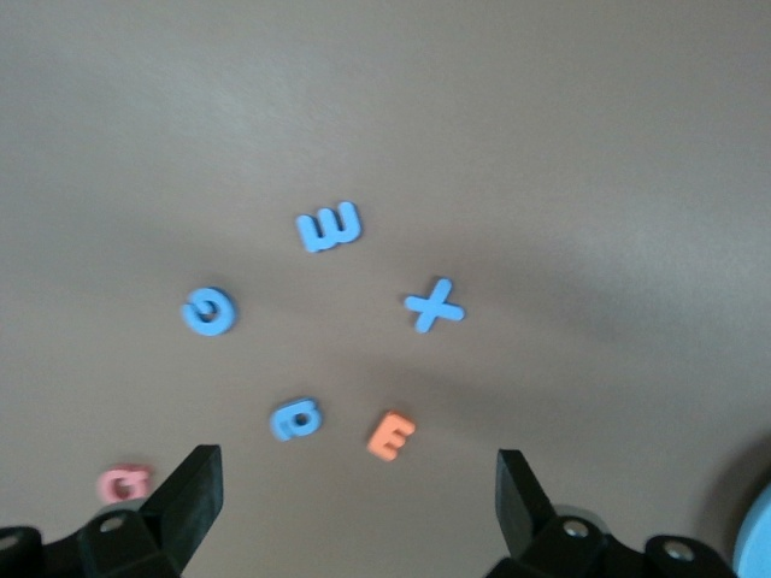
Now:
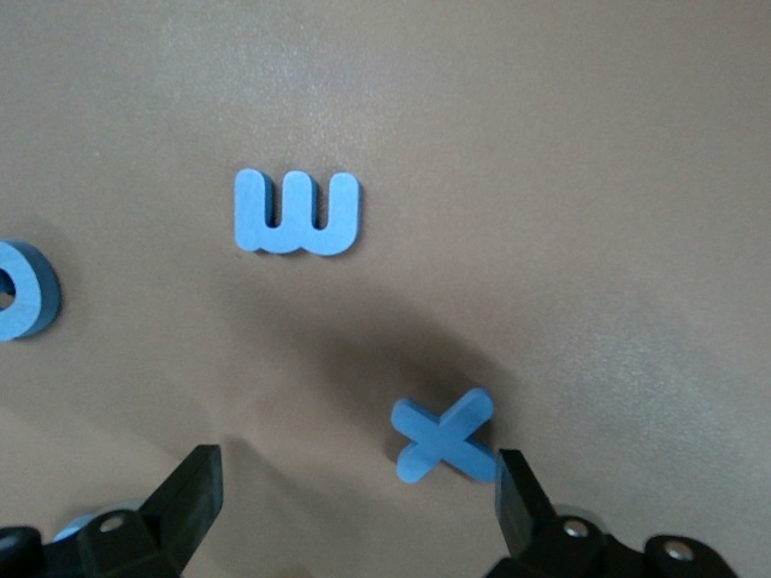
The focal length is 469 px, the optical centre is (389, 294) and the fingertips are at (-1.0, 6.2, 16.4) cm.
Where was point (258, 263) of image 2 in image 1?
[320, 256]
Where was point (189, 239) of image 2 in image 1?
[284, 257]
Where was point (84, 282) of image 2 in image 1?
[245, 295]
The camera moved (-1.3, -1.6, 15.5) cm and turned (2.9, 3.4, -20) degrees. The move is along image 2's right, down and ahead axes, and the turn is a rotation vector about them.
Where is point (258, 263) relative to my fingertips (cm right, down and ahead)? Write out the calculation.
Same point in image 1: (320, 256)
Lens distortion: small
With the camera's turn undone = (320, 256) rotated by (-2.9, -3.4, 20) degrees = (305, 253)
Disparity in x = 305 - 258 = 47 px
Pixels from centre = 305 - 389 = -84 px
Depth = (focal length * move right - pixels from centre * move ahead) / disparity = (469 * (-1.3) - (-84) * 15.5) / 47 = (-609.7 - (-1302)) / 47 = 692.3 / 47 = 14.7 cm
Right of the camera = (x - centre x) * depth / focal length = (258 - 389) * 14.7 / 469 = -4.1 cm
Down from the camera = (y - centre y) * depth / focal length = (263 - 294) * 14.7 / 469 = -1.0 cm
From the fingertips = (right, down, depth) - fingertips = (-4.1, -1.0, 14.7) - (-1.0, 6.2, 16.4) = (-3.1, -7.2, -1.7) cm
If I closed now, would that point be between the fingertips? no
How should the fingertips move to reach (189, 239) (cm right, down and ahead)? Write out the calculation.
Same point in image 1: (284, 257)
Lens distortion: small
With the camera's turn undone = (284, 257) rotated by (-2.9, -3.4, 20) degrees = (271, 241)
Disparity in x = 271 - 189 = 82 px
Pixels from centre = 271 - 389 = -118 px
Depth = (focal length * move right - pixels from centre * move ahead) / disparity = (469 * (-1.3) - (-118) * 15.5) / 82 = (-609.7 - (-1829)) / 82 = 1219.3 / 82 = 14.9 cm
Right of the camera = (x - centre x) * depth / focal length = (189 - 389) * 14.9 / 469 = -6.4 cm
Down from the camera = (y - centre y) * depth / focal length = (239 - 294) * 14.9 / 469 = -1.7 cm
From the fingertips = (right, down, depth) - fingertips = (-6.4, -1.7, 14.9) - (-1.0, 6.2, 16.4) = (-5.4, -7.9, -1.5) cm
If I closed now, would that point be between the fingertips? no
